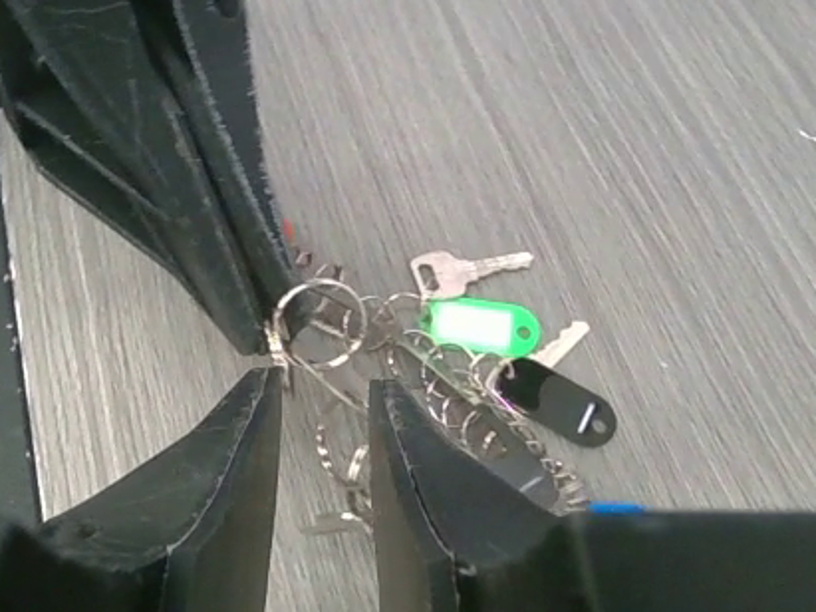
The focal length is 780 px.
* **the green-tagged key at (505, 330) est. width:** 0.02 meters.
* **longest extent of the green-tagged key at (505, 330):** 0.05 meters.
